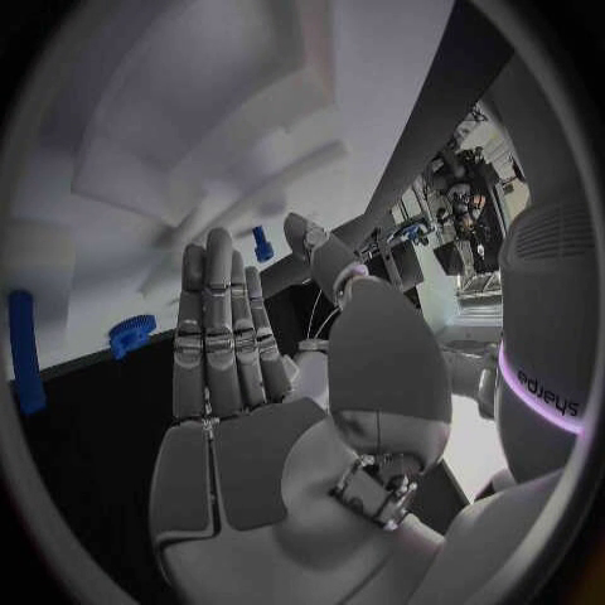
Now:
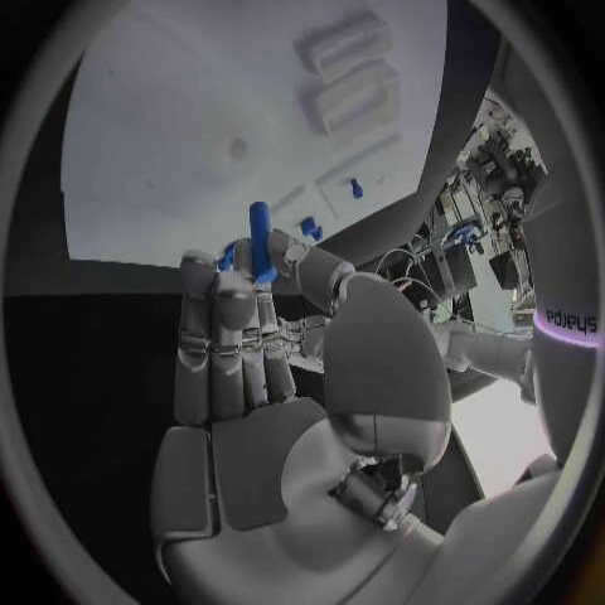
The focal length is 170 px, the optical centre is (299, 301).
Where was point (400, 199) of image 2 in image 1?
[342, 223]
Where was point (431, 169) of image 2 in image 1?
[388, 187]
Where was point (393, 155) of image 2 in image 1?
[331, 178]
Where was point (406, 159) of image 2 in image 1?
[353, 180]
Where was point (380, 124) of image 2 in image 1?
[296, 124]
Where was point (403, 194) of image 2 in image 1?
[347, 219]
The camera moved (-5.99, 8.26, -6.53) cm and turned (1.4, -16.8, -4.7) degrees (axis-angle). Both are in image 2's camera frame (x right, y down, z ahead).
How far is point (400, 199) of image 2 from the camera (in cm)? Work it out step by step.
In image 1: (342, 223)
Lens distortion: too large to triangulate
Depth by eye ≈ 28.3 cm
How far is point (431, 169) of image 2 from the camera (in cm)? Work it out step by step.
In image 1: (388, 187)
Lens distortion: too large to triangulate
Depth by eye ≈ 20.5 cm
